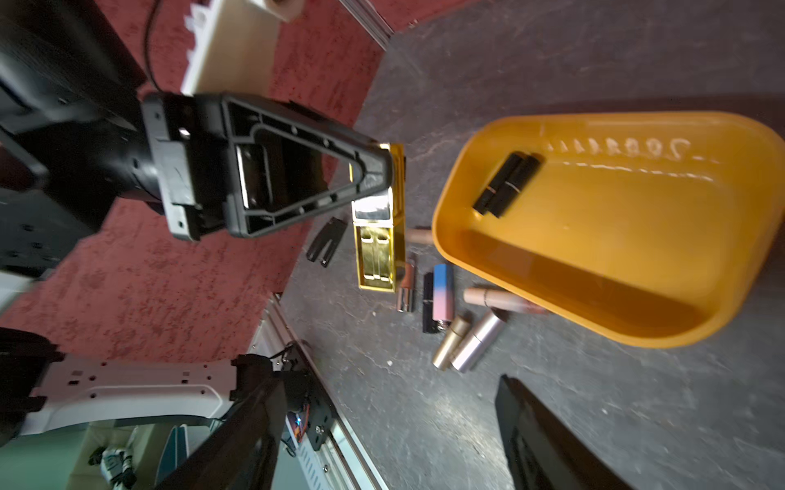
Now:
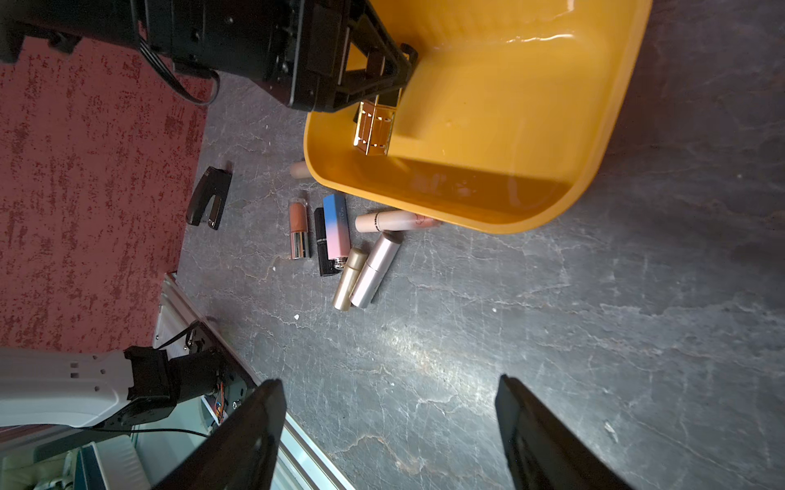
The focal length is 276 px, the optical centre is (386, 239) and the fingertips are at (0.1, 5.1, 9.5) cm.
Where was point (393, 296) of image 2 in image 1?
[492, 369]
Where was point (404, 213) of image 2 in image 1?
[515, 296]
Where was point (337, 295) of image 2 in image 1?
[437, 353]
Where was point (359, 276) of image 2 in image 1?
[463, 342]
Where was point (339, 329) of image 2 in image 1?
[432, 386]
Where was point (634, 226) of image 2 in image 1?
[776, 367]
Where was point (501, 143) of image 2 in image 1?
[623, 256]
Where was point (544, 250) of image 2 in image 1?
[665, 365]
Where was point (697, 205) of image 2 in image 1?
out of view
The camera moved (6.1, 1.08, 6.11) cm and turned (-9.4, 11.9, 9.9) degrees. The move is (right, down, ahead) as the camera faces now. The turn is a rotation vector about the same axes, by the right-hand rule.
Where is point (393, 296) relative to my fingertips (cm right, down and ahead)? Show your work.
In image 1: (492, 369)
Lens distortion: small
With the camera's turn undone = (492, 369) rotated by (9.4, -11.9, -9.9) degrees = (441, 299)
Parallax in x = 441 - 393 = 48 px
Pixels from centre = 441 - 386 = 55 px
Depth = (focal length * move right - pixels from centre * move ahead) / parallax = (276 * 6.1 - 55 * 6.11) / 48 = (1683.6 - 336.05) / 48 = 1347.55 / 48 = 28.1 cm
Right of the camera ≈ 0.6 cm
Down from the camera ≈ 5.4 cm
Offset = (right, down, depth) - fingertips = (0.6, 5.4, 28.1) - (0.1, 5.1, 9.5) = (0.5, 0.3, 18.6) cm
Between the fingers? no
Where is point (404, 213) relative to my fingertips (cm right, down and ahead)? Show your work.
In image 1: (515, 296)
Lens distortion: small
With the camera's turn undone = (515, 296) rotated by (9.4, -11.9, -9.9) degrees = (453, 231)
Parallax in x = 453 - 404 = 49 px
Pixels from centre = 453 - 386 = 67 px
Depth = (focal length * move right - pixels from centre * move ahead) / parallax = (276 * 6.1 - 67 * 6.11) / 49 = (1683.6 - 409.37) / 49 = 1274.23 / 49 = 26.0 cm
Right of the camera = (x - centre x) * depth / focal length = (404 - 386) * 26.0 / 276 = 1.7 cm
Down from the camera = (y - centre y) * depth / focal length = (213 - 239) * 26.0 / 276 = -2.4 cm
Offset = (right, down, depth) - fingertips = (1.7, -2.4, 26.0) - (0.1, 5.1, 9.5) = (1.6, -7.5, 16.5) cm
Between the fingers? no
